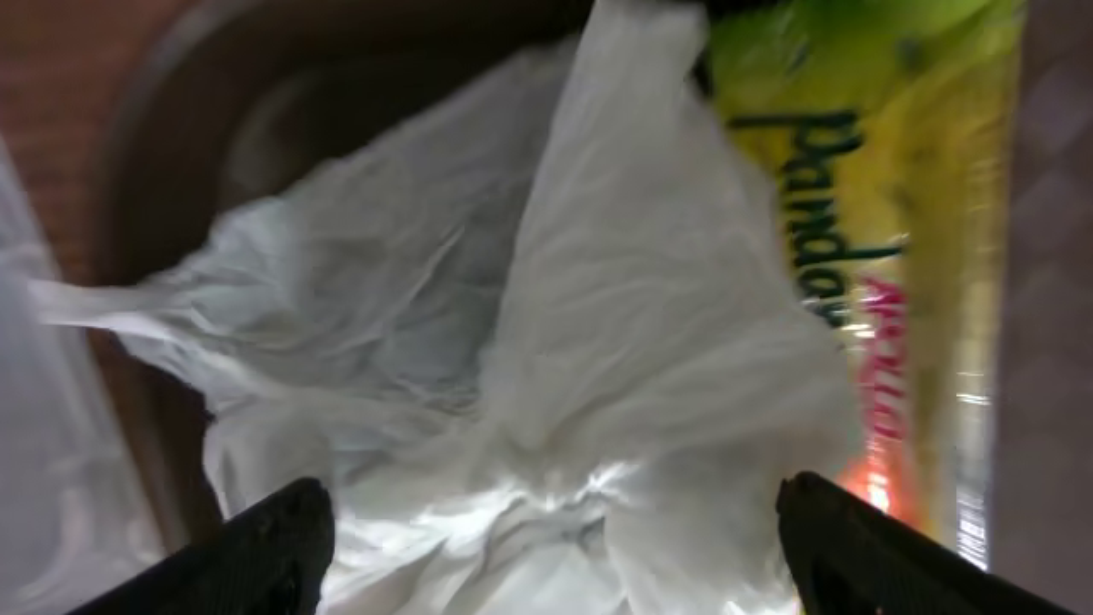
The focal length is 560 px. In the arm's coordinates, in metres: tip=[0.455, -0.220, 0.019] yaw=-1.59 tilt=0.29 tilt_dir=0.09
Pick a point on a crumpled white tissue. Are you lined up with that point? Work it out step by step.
Crumpled white tissue: pixel (514, 376)
Going straight down, the gripper lands at: (545, 504)
Gap right in the image ≈ -0.005 m
Gap up in the image ≈ 0.022 m
Image right, in the arm's axes = (cos(yaw), sin(yaw)) = (cos(-1.59), sin(-1.59)) = (-0.019, -1.000)
Image up, in the arm's axes = (-sin(yaw), cos(yaw)) = (1.000, -0.019)
Move = gap right × image right + gap up × image up = -0.005 × (-0.019, -1.000) + 0.022 × (1.000, -0.019) = (0.022, 0.005) m
New position = tip + move = (0.455, -0.220) + (0.022, 0.005) = (0.477, -0.215) m
Length of the move = √(0.022² + 0.005²) = 0.023 m
Lined up (within 0.02 m)? 0.023 ≥ 0.02, so no
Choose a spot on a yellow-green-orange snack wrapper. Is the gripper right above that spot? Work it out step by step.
Yellow-green-orange snack wrapper: pixel (871, 224)
Going straight down, the gripper lands at: (545, 504)
Gap right in the image ≈ 0.056 m
Gap up in the image ≈ 0.048 m
Image right, in the arm's axes = (cos(yaw), sin(yaw)) = (cos(-1.59), sin(-1.59)) = (-0.019, -1.000)
Image up, in the arm's axes = (-sin(yaw), cos(yaw)) = (1.000, -0.019)
Move = gap right × image right + gap up × image up = 0.056 × (-0.019, -1.000) + 0.048 × (1.000, -0.019) = (0.047, -0.057) m
New position = tip + move = (0.455, -0.220) + (0.047, -0.057) = (0.502, -0.277) m
Length of the move = √(0.047² + (-0.057)²) = 0.074 m
Lined up (within 0.02 m)? 0.074 ≥ 0.02, so no
